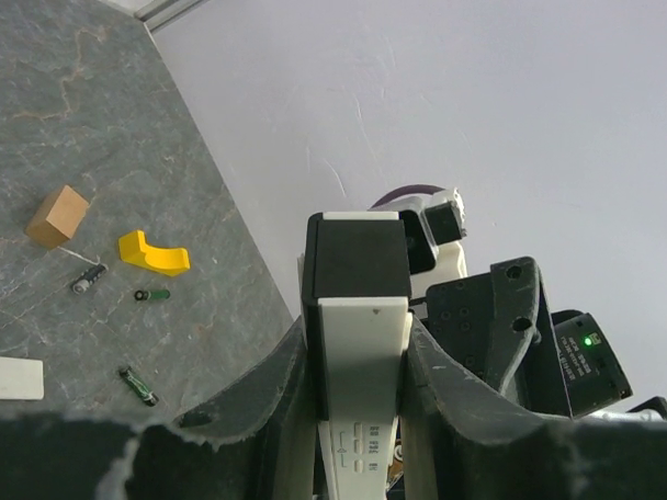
Q: How wide is the brown block, so I know how far to open the claw in centimetres? Write numbers in words.
A: three centimetres
